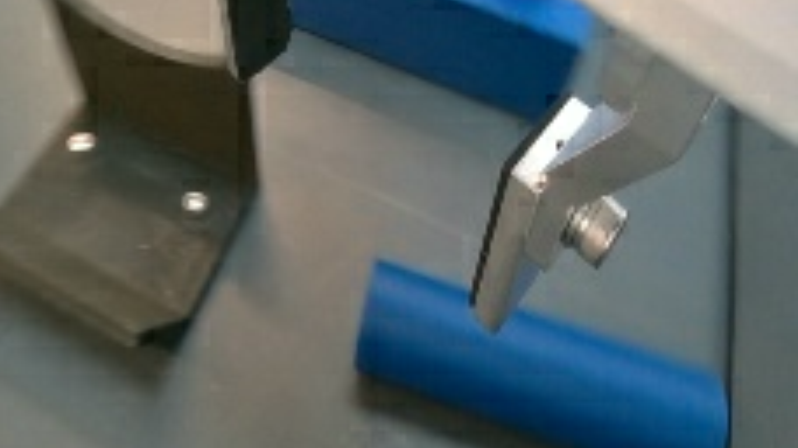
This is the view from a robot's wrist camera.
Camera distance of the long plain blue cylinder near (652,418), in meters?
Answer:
approx. 0.219 meters
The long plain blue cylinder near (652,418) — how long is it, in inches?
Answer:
approx. 5.9 inches
